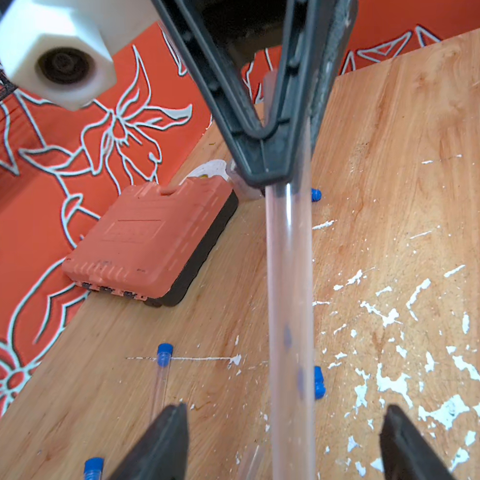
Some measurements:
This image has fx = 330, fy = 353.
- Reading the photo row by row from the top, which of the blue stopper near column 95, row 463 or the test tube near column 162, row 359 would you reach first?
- the test tube
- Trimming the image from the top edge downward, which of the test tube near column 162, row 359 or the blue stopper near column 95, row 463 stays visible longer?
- the blue stopper
